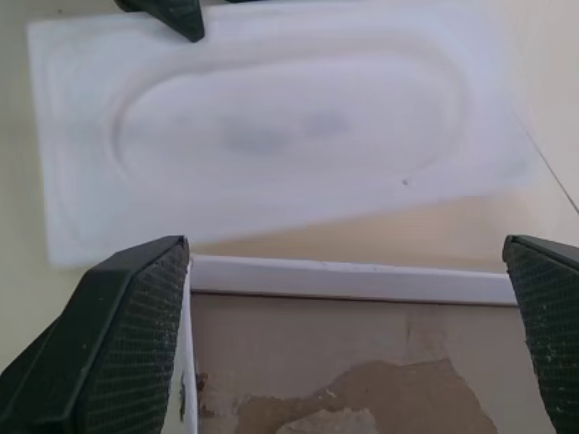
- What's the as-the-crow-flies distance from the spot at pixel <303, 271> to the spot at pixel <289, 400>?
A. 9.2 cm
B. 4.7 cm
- B.
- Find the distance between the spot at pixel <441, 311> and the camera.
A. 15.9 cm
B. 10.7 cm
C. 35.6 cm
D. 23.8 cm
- D.
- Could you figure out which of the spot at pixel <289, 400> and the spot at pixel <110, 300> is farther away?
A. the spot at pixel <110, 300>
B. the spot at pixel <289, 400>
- B.
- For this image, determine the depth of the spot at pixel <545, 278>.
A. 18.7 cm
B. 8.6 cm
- B.
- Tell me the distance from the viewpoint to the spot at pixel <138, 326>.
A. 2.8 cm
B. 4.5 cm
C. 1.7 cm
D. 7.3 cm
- D.
